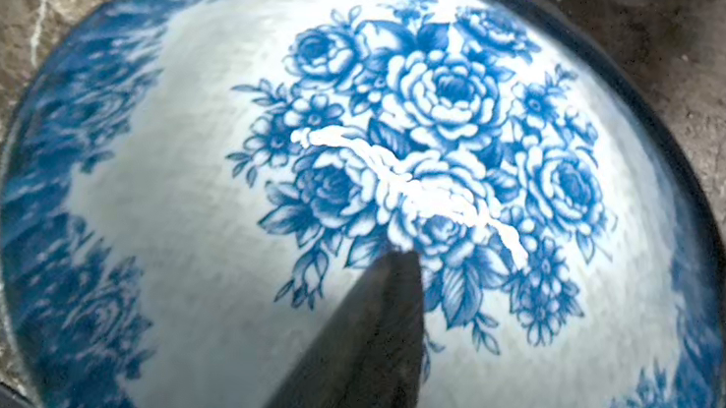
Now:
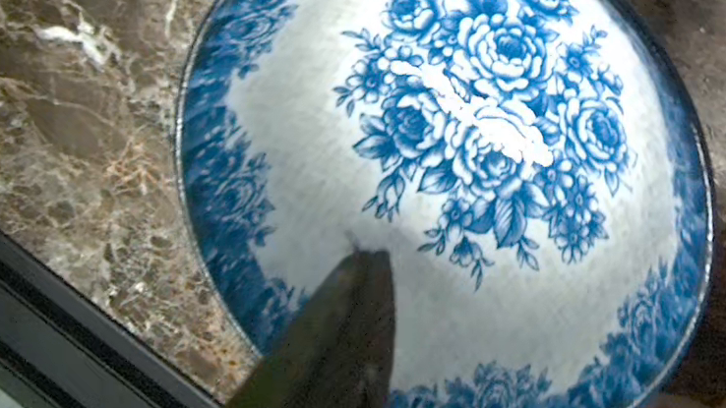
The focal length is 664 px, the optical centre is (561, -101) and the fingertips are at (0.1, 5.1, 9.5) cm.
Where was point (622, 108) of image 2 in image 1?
[597, 161]
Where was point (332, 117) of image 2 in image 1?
[229, 191]
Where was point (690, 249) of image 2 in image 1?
[697, 361]
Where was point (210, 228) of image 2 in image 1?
[57, 373]
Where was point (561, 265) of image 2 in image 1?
[526, 348]
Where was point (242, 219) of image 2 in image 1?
[105, 350]
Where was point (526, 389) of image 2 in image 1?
out of view
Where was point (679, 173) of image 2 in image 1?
[678, 260]
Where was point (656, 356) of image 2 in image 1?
out of view
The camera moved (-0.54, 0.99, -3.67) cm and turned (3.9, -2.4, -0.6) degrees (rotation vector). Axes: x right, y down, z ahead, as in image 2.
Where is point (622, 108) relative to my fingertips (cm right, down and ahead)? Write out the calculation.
In image 1: (597, 161)
Lens distortion: small
With the camera's turn undone = (597, 161) rotated by (-3.9, 2.4, 0.6) degrees = (623, 216)
Disparity in y = 216 - 108 = 108 px
Pixels from centre = 216 - (-101) = 317 px
Depth = (focal length * move down - pixels from centre * move ahead) / disparity = (664 * 0.99 - 317 * (-3.67)) / 108 = (657.36 - (-1163.39)) / 108 = 1820.75 / 108 = 16.9 cm
Right of the camera: about 1.6 cm
Down from the camera: about 5.0 cm
From the fingertips = (right, down, depth) - fingertips = (1.6, 5.0, 16.9) - (0.1, 5.1, 9.5) = (1.5, -0.1, 7.4) cm
Between the fingers? no
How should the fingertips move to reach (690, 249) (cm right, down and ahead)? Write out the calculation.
In image 1: (697, 361)
Lens distortion: small
With the camera's turn undone = (697, 361) rotated by (-3.9, 2.4, 0.6) degrees = (729, 438)
Disparity in y = 438 - 249 = 189 px
Pixels from centre = 438 - (-101) = 539 px
Depth = (focal length * move down - pixels from centre * move ahead) / disparity = (664 * 0.99 - 539 * (-3.67)) / 189 = (657.36 - (-1978.13)) / 189 = 2635.49 / 189 = 13.9 cm
Right of the camera: about 2.7 cm
Down from the camera: about 6.9 cm
From the fingertips = (right, down, depth) - fingertips = (2.7, 6.9, 13.9) - (0.1, 5.1, 9.5) = (2.6, 1.8, 4.4) cm
Between the fingers? no
